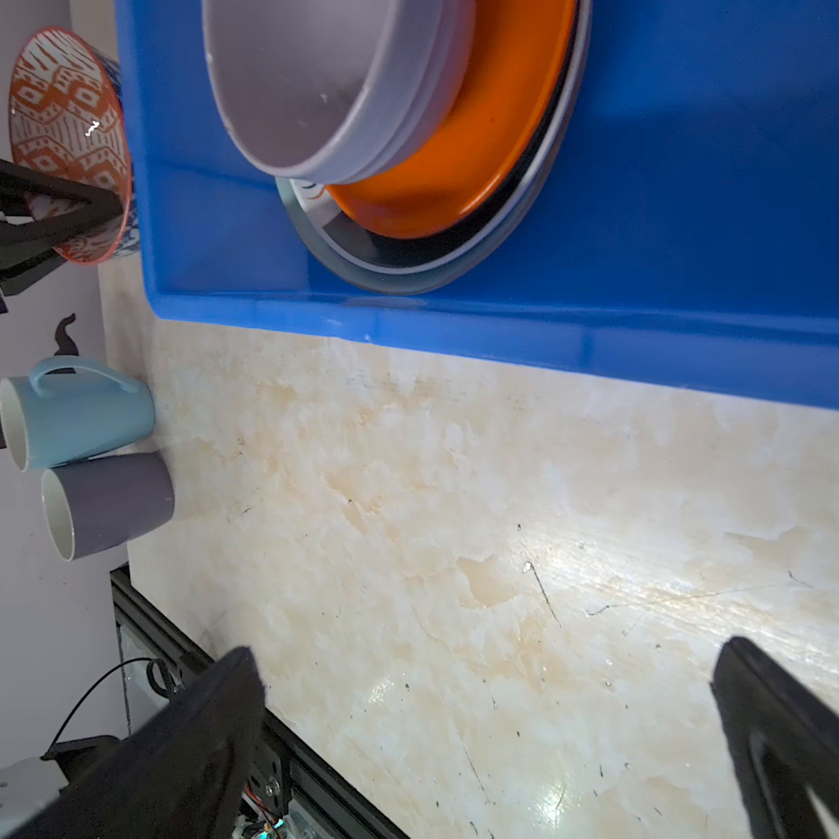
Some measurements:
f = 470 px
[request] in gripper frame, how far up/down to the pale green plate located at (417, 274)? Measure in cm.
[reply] 3.6 centimetres up
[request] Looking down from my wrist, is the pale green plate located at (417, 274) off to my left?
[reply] yes
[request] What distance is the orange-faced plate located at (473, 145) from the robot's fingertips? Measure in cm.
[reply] roughly 17.6 centimetres
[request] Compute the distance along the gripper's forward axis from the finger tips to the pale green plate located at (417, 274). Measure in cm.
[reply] roughly 16.6 centimetres
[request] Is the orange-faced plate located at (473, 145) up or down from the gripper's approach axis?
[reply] up
